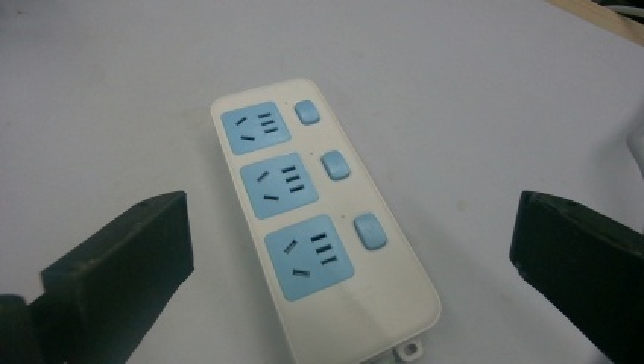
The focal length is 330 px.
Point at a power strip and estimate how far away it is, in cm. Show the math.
Position in the image: (319, 220)
Opposite edges: (257, 250), (385, 206)
Size in pixels = sqrt((385 - 257)^2 + (250 - 206)^2) = 135 px
Actual size ≈ 6.7 cm
Depth = focal length * actual size / size in pixels = 330 * 6.7 / 135 = 16.4 cm
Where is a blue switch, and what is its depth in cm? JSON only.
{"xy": [336, 164], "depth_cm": 18.0}
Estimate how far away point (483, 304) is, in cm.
17.7
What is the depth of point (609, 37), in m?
0.310
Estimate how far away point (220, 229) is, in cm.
19.0
